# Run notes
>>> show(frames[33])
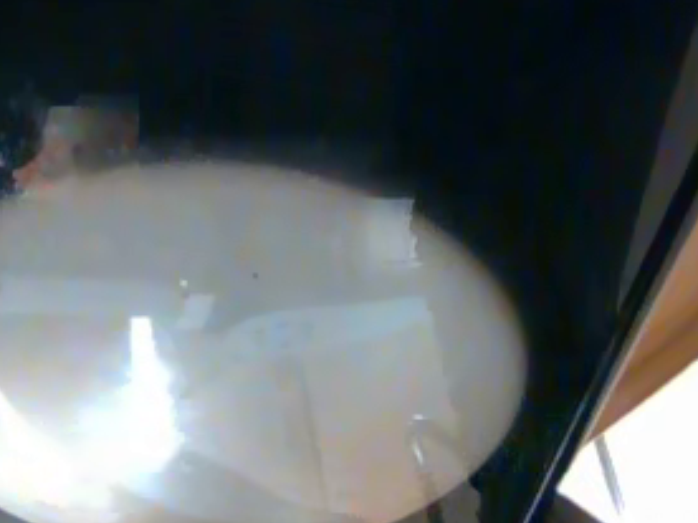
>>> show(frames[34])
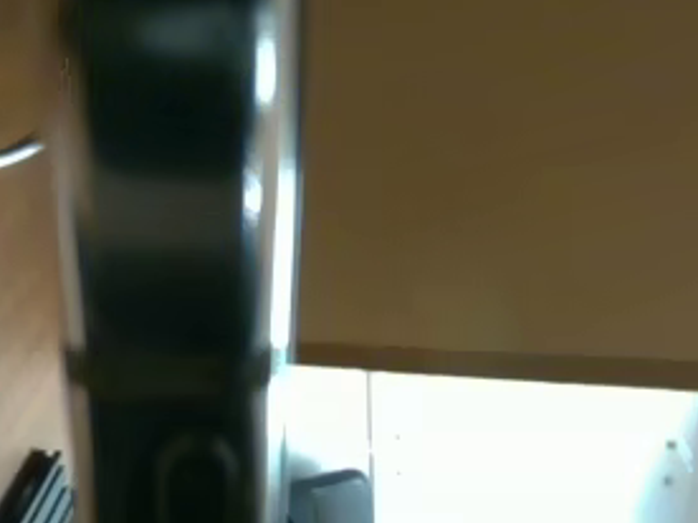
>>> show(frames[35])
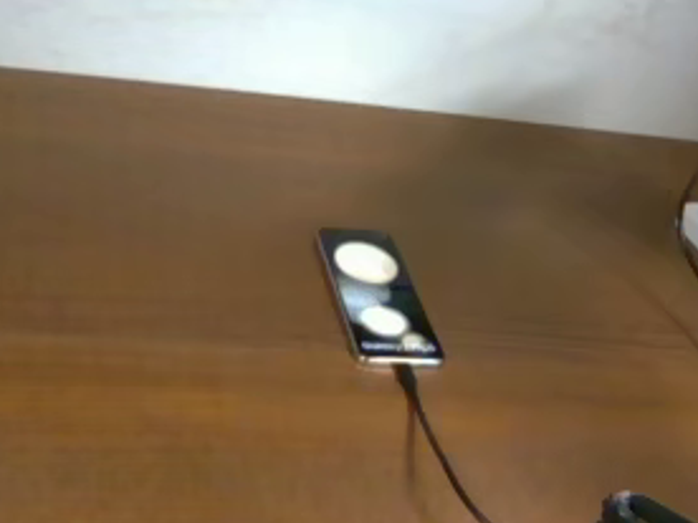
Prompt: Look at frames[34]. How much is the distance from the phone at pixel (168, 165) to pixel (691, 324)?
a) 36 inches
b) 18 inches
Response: a

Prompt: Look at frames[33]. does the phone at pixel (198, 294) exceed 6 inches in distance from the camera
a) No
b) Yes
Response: a

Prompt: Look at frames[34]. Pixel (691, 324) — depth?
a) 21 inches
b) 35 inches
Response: b

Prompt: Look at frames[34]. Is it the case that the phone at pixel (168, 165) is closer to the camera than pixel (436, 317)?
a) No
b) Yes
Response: b

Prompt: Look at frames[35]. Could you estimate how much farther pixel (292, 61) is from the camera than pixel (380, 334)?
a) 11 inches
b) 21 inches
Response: a

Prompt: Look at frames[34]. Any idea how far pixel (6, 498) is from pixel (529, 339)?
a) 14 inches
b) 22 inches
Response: b

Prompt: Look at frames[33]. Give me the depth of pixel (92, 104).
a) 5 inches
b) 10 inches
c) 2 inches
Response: c

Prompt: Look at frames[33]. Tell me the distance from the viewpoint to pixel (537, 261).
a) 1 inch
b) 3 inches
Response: b

